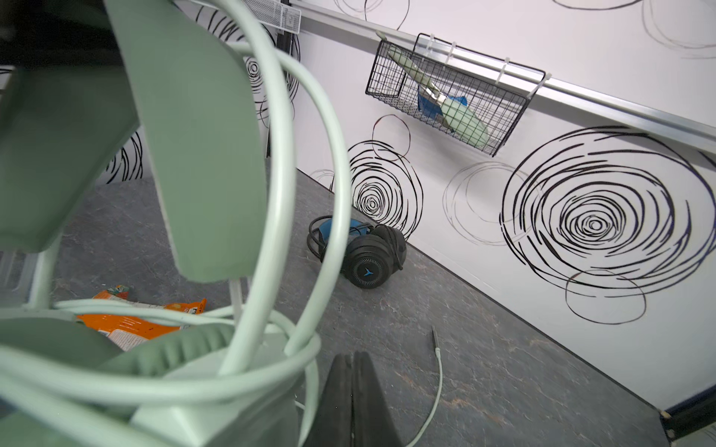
Operator: Is `depth(the black headphones at pixel [374, 258]) - depth(the orange snack packet at pixel [128, 331])` negative or positive?
Robot: positive
Operator: Which way should I slide the picture under the crop box to centre the orange snack packet at pixel [128, 331], right or left?
Robot: right
Operator: Suppose the black headphones at pixel [374, 258] gets packed so it sits right over the orange snack packet at pixel [128, 331]. In the photo, does the black headphones at pixel [374, 258] move right or left?
Robot: left
Operator: Would the camera flash's light be weaker by the time it reached the orange snack packet at pixel [128, 331] than at the black headphones at pixel [374, 258]?
Robot: no
Operator: Would the black headphones at pixel [374, 258] survive a crop that discards everything to the right of the gripper?
Robot: no
